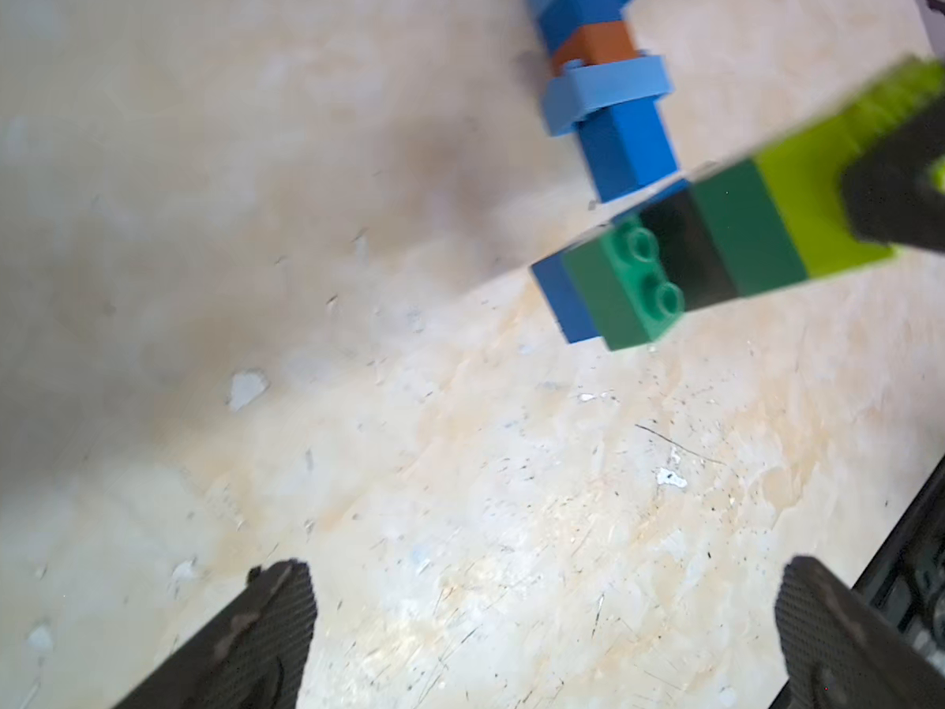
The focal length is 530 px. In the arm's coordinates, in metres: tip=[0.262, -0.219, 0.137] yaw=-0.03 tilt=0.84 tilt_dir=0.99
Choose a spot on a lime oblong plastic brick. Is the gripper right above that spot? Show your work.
Lime oblong plastic brick: pixel (811, 199)
Spot straight below the gripper: (373, 500)
Error right in the image ≈ 0.052 m
Error up in the image ≈ 0.071 m
Image right, in the arm's axes = (cos(yaw), sin(yaw)) = (cos(-0.03), sin(-0.03)) = (1.000, -0.030)
Image up, in the arm's axes = (-sin(yaw), cos(yaw)) = (0.030, 1.000)
Move = error right * image right + error up * image up = 0.052 * (1.000, -0.030) + 0.071 * (0.030, 1.000) = (0.054, 0.069) m
Goal = tip + move = (0.262, -0.219) + (0.054, 0.069) = (0.316, -0.150) m
Length of the move = sqrt(0.054^2 + 0.069^2) = 0.088 m
Lined up (within 0.02 m)? 0.088 >= 0.02, so no
